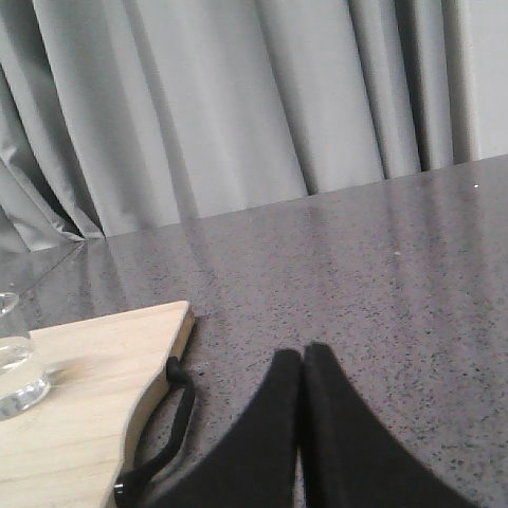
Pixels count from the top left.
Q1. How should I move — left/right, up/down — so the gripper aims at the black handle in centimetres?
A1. 7.9 centimeters left, 11.3 centimeters down.

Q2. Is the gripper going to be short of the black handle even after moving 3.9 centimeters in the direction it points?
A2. Yes.

